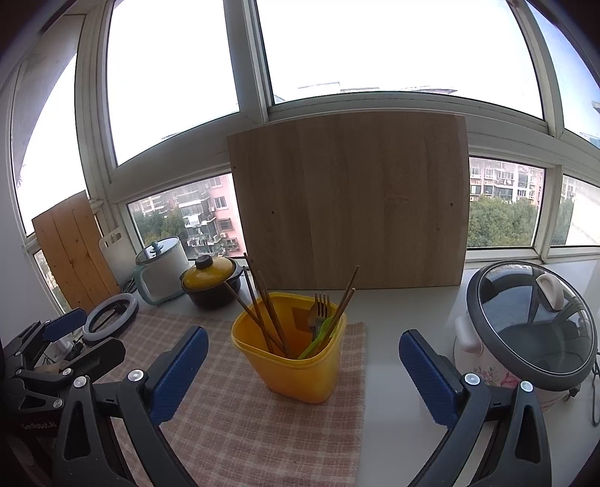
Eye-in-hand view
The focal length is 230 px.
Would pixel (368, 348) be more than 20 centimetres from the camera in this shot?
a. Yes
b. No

a.

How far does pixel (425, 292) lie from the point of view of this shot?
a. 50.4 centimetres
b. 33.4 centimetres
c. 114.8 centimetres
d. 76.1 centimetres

a.

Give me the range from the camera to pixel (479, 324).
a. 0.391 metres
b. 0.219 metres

b.

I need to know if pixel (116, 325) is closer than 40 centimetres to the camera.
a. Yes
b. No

b.

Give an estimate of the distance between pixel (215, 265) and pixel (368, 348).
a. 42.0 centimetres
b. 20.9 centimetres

a.

